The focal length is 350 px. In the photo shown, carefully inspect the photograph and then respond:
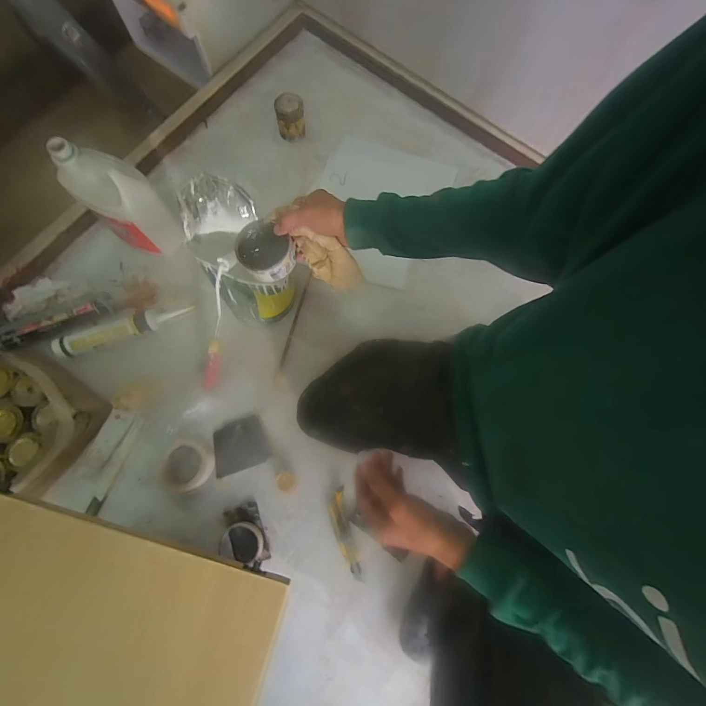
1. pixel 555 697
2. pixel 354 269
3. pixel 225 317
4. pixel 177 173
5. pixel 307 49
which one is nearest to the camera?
pixel 555 697

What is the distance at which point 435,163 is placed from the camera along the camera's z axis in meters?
0.918

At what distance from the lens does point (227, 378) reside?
0.790 metres

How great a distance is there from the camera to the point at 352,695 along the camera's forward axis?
674mm

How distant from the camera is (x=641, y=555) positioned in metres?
0.205

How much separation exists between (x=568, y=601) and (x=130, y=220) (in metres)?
0.897

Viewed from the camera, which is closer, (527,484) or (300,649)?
(527,484)

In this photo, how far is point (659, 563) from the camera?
0.639 ft

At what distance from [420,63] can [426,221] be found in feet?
2.766

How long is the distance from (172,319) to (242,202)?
0.354m

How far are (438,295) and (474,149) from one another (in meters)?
0.451

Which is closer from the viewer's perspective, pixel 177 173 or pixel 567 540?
pixel 567 540

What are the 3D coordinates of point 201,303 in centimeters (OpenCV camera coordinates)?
(-37.0, -12.2, 85.5)

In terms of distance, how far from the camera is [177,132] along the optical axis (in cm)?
91.4

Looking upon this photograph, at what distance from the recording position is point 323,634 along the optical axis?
0.691 metres

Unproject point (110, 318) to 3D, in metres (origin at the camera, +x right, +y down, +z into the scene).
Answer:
(-0.556, -0.080, 0.806)

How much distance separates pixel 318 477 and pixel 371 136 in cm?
92.0

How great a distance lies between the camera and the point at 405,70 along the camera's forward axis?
0.954m

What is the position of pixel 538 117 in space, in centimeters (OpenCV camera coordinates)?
(42.3, -53.8, 80.0)

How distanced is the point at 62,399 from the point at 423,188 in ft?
3.114

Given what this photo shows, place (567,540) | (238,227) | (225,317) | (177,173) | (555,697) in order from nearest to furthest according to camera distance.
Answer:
(567,540) → (555,697) → (238,227) → (225,317) → (177,173)

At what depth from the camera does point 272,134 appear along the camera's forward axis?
0.953m

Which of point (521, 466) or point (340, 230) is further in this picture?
point (340, 230)
